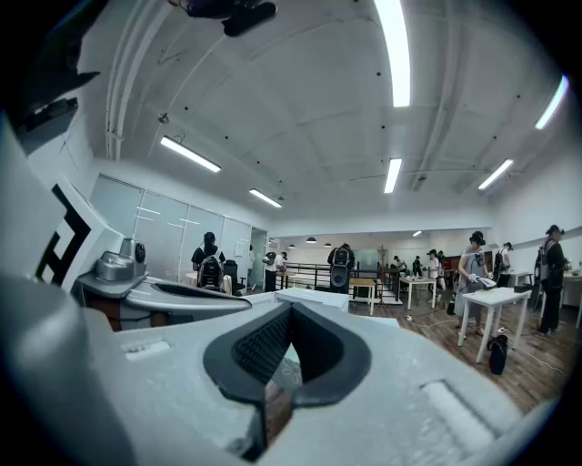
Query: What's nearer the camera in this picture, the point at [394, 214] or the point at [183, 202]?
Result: the point at [183, 202]
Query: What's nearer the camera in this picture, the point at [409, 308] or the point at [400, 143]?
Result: the point at [400, 143]
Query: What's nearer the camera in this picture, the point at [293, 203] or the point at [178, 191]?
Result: the point at [178, 191]
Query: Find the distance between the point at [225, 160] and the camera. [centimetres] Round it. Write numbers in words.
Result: two hundred ninety-eight centimetres
